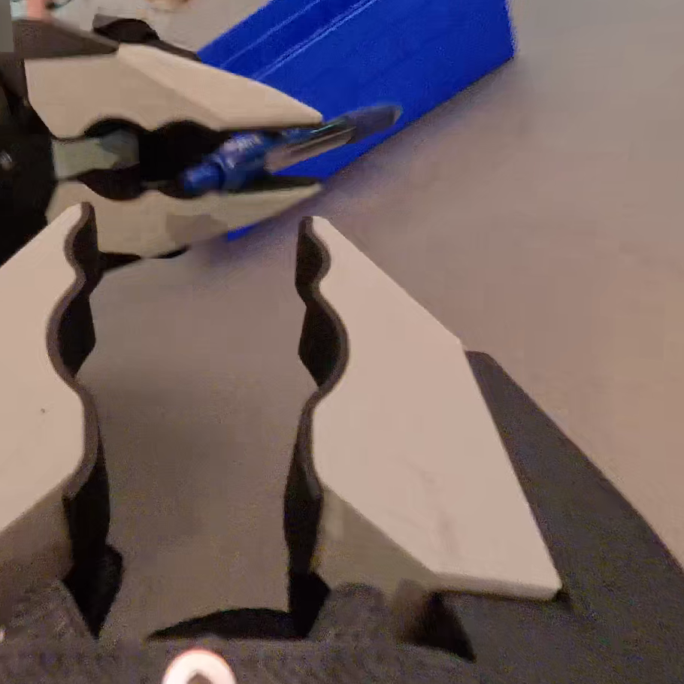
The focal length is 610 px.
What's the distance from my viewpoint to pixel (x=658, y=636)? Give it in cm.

about 7.0 cm

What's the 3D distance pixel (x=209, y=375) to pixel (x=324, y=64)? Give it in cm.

about 23.5 cm

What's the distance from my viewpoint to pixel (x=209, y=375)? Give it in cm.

about 37.0 cm

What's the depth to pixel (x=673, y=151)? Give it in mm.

about 349 mm

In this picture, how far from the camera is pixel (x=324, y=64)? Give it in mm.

about 420 mm

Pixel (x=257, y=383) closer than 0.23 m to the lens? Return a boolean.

false

